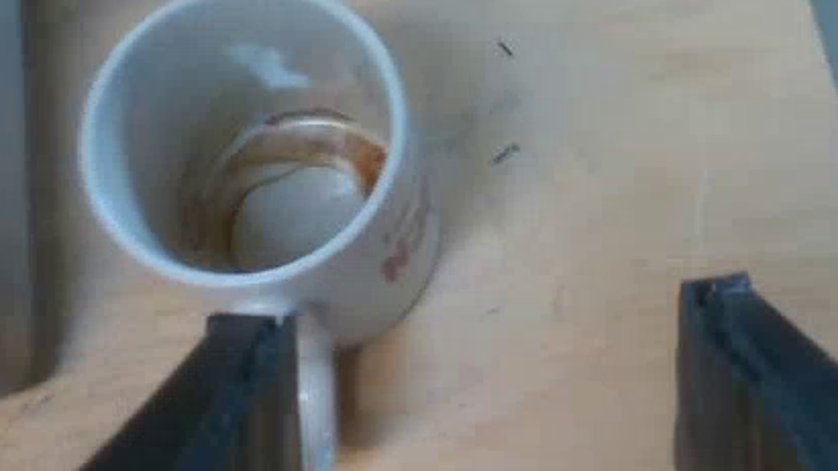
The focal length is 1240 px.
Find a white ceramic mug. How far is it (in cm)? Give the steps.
Position in the image: (237, 62)
Edges: (149, 19), (395, 321)
Size in the image = √((395 - 149)² + (321 - 19)²) = 390 px
Real size ≈ 11.7 cm
Distance = focal length · real size / size in the image = 1240 · 11.7 / 390 = 37.2 cm
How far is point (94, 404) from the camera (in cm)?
38.9
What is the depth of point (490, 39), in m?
0.426
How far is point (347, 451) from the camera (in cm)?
37.9
